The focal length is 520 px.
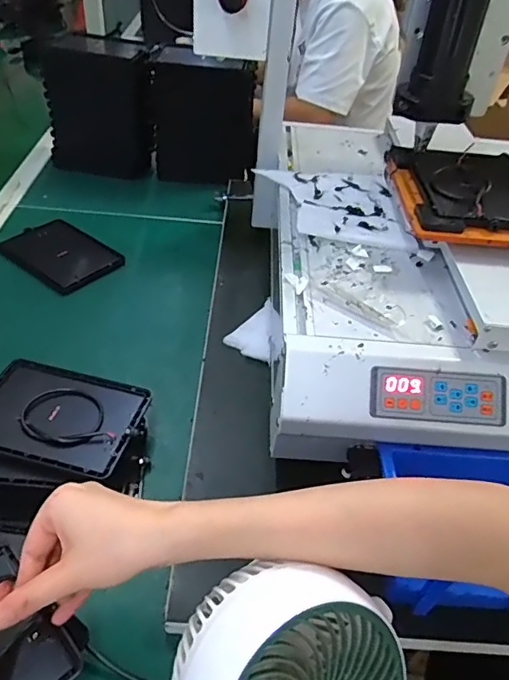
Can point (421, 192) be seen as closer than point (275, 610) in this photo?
No

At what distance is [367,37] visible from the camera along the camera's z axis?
120.8cm

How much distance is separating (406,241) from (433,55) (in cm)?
19.0

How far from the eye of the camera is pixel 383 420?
43.8 centimetres

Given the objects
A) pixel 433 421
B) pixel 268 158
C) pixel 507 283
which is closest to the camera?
pixel 433 421

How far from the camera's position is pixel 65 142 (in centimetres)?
102.2

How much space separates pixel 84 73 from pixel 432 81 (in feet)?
2.248

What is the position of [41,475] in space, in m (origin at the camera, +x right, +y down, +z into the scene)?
(-0.197, 0.126, 0.477)

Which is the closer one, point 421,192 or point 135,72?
point 421,192

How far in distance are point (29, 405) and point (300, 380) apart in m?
0.282

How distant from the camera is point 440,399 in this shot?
44.3 cm

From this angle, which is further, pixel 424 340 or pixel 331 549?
pixel 424 340

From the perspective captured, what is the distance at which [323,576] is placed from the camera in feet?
1.054

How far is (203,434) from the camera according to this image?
557 mm

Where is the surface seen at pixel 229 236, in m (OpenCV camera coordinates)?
(-0.042, -0.170, 0.855)

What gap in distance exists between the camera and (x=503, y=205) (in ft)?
1.907

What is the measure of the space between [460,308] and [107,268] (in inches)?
20.64

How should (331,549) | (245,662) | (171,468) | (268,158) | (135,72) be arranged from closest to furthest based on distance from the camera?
(245,662)
(331,549)
(171,468)
(268,158)
(135,72)

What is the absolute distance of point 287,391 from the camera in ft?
1.431

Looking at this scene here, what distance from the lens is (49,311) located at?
2.389 ft

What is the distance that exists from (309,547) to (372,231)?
0.376 m

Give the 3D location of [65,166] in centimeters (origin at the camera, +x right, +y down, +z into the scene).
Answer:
(-38.3, -35.2, 104.6)

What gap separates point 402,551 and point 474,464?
7.17 inches
